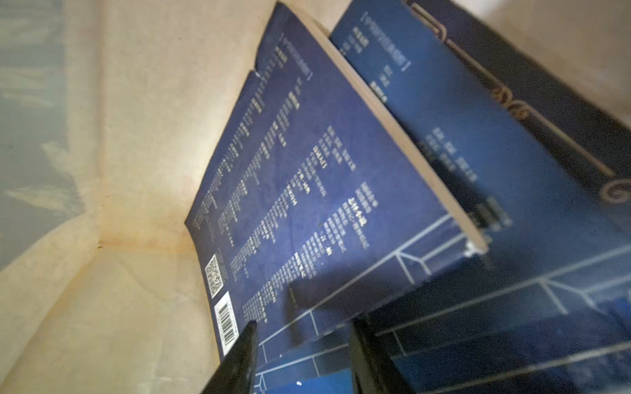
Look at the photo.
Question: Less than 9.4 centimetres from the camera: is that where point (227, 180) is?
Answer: no

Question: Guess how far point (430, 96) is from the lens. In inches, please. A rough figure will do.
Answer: 3

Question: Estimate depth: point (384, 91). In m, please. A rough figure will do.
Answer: 0.09

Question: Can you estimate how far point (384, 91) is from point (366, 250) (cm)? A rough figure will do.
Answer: 6

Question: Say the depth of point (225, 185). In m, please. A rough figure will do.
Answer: 0.15

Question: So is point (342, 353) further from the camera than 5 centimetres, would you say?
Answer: yes

